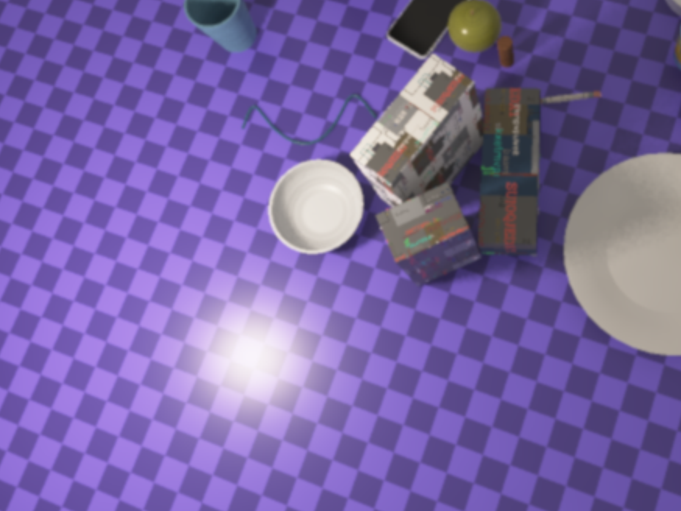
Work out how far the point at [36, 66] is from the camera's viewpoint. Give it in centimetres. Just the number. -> 134.8
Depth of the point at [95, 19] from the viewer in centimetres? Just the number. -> 134.2
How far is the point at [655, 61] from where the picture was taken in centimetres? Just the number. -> 112.5
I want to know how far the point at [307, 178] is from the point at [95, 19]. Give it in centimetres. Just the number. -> 44.2
